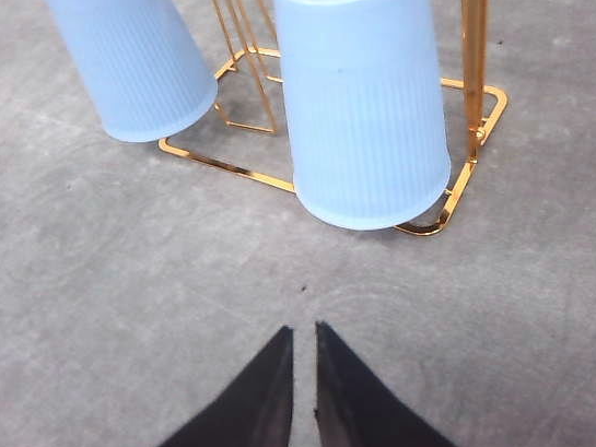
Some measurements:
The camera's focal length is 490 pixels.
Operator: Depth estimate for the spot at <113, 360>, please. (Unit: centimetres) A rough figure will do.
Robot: 28
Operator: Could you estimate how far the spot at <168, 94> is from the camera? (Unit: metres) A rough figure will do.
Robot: 0.30
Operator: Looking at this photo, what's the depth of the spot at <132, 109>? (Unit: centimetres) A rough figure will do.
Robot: 31
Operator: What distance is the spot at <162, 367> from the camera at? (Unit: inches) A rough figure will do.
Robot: 11
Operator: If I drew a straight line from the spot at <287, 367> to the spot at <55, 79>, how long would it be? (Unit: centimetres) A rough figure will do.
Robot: 48
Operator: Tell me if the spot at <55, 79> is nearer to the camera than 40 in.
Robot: yep
